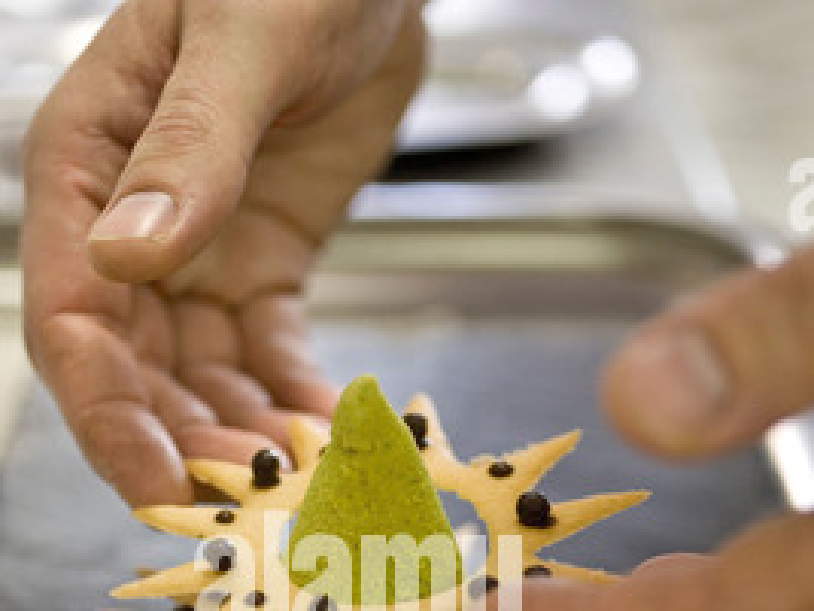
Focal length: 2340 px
<question>Give an estimate of the distance between the pale yellow spike at (x=581, y=515) and the green cone top at (x=375, y=506). (Unit: cm) A rough figure will do.</question>
<answer>4cm</answer>
<question>Give an estimate of the distance between the point at (x=156, y=50) and the point at (x=271, y=345). (Unit: cm) A rough figure will do.</question>
<answer>8cm</answer>
<question>Give an estimate of the distance between the point at (x=344, y=527) and the point at (x=104, y=433). (Unit: cm) A rough figure will do.</question>
<answer>8cm</answer>
<question>Need depth of the pale yellow spike at (x=581, y=515) from the camera. (Unit: cm) A rough figure will do.</question>
<answer>41cm</answer>
<question>If I'm looking through this camera, how far away is the green cone top? (Unit: cm) A rough figure will do.</question>
<answer>40cm</answer>
<question>Less than 100cm between the lens and the point at (x=271, y=345)? (Y/N)</question>
<answer>Y</answer>
<question>How far off is the point at (x=344, y=527) from whoever took this picture? (Unit: cm) A rough figure will do.</question>
<answer>40cm</answer>
<question>Tell me the distance from the viewpoint to the point at (x=156, y=50). (Unit: cm) A rough figure will do.</question>
<answer>48cm</answer>
